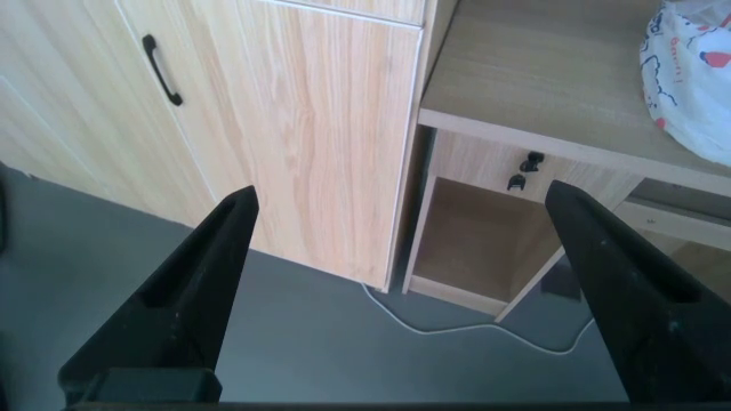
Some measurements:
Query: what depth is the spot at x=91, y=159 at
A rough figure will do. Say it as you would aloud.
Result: ninety-one centimetres
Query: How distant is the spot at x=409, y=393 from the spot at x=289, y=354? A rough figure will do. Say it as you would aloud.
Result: thirty-one centimetres
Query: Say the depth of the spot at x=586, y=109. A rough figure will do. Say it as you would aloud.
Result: fifty-one centimetres
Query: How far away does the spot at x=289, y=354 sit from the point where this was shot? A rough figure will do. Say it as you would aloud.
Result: ninety-six centimetres
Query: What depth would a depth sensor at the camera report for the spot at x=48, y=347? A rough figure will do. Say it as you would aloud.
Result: ninety-seven centimetres
